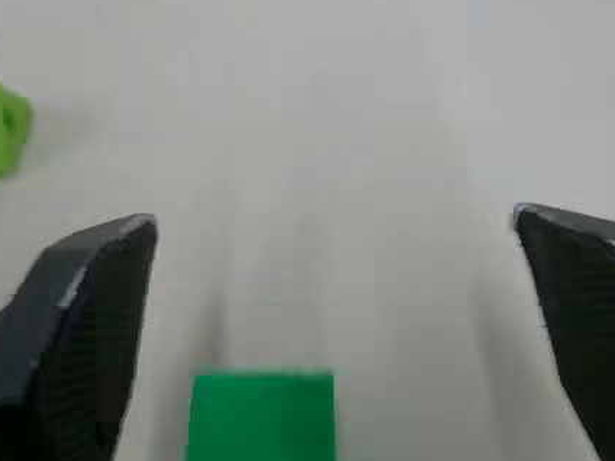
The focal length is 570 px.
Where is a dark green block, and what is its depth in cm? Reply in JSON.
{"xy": [260, 448], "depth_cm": 10.8}
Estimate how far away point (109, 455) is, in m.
0.08
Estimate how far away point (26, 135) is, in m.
0.19
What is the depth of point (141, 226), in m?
0.10
